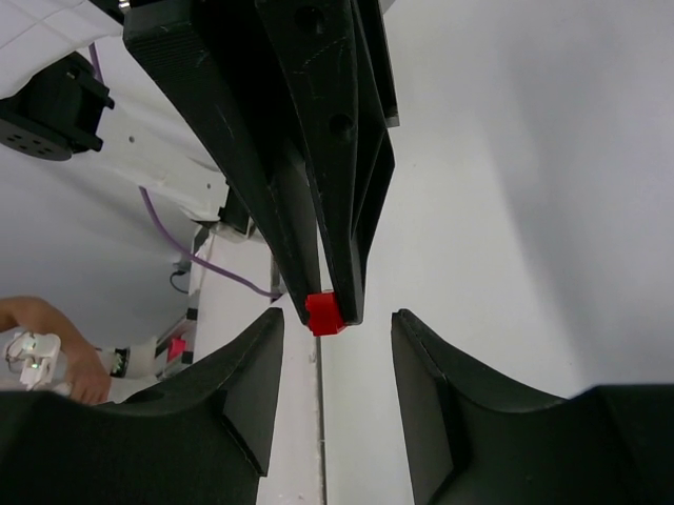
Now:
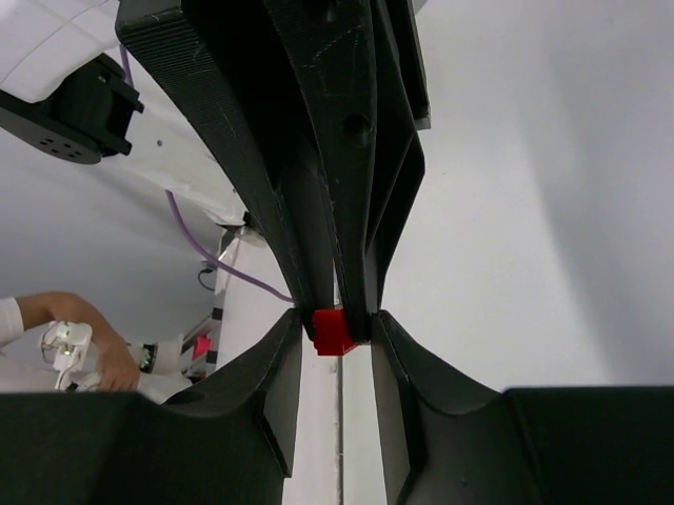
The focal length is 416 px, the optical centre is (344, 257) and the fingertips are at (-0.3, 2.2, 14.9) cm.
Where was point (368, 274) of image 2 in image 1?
[354, 257]
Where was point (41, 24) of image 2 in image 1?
[12, 23]
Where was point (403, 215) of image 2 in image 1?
[378, 205]
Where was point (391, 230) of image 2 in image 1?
[368, 221]
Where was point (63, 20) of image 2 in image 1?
[35, 19]
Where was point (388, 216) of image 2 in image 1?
[365, 207]
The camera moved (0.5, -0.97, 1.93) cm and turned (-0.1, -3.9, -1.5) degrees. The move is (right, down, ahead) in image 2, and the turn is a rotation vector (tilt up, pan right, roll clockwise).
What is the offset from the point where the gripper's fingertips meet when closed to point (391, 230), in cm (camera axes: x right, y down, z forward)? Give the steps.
Same point in image 1: (368, 221)
Lens distortion: small
Without the rotation = (368, 221) rotated by (0.1, 3.9, 1.5) degrees = (398, 221)
Disparity in y = 221 - 230 = -9 px, too small to triangulate
Estimated depth ~ 16.3 cm
Right of the camera = (x - centre x) * depth / focal length = (391 - 344) * 16.3 / 416 = 1.8 cm
Down from the camera = (y - centre y) * depth / focal length = (230 - 257) * 16.3 / 416 = -1.1 cm
Offset = (right, down, depth) - fingertips = (1.8, -1.1, 16.3) - (-0.3, 2.2, 14.9) = (2.1, -3.3, 1.4) cm
If I closed now, would that point be between the fingertips? no
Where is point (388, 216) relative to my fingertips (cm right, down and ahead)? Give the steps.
Same point in image 1: (365, 207)
Lens distortion: small
Without the rotation = (365, 207) rotated by (0.1, 3.9, 1.5) degrees = (395, 207)
Disparity in y = 207 - 216 = -9 px, too small to triangulate
Estimated depth ~ 16.1 cm
Right of the camera = (x - centre x) * depth / focal length = (388 - 344) * 16.1 / 416 = 1.7 cm
Down from the camera = (y - centre y) * depth / focal length = (216 - 257) * 16.1 / 416 = -1.6 cm
Offset = (right, down, depth) - fingertips = (1.7, -1.6, 16.1) - (-0.3, 2.2, 14.9) = (2.0, -3.8, 1.2) cm
If I closed now, would that point be between the fingertips? no
